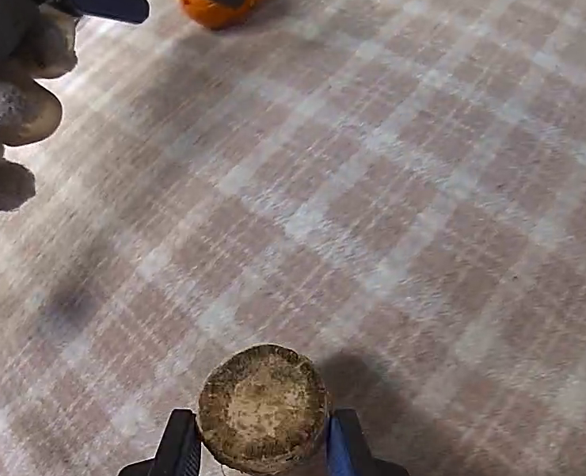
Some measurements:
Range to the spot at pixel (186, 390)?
158 millimeters.
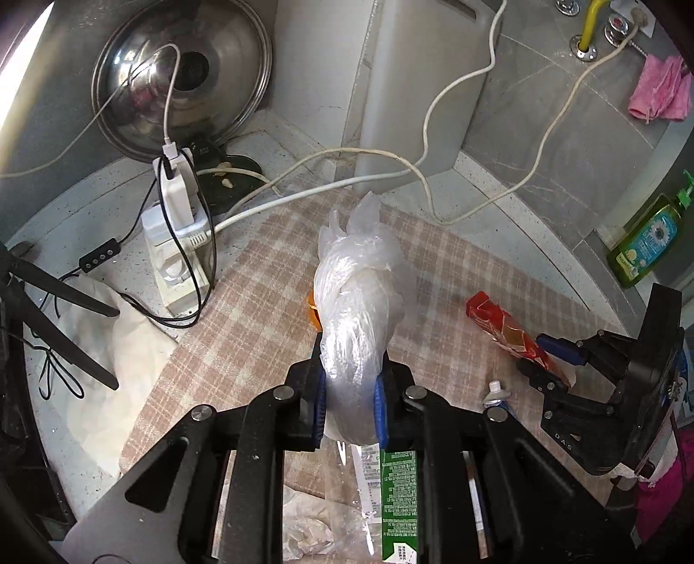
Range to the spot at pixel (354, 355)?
92 millimeters.
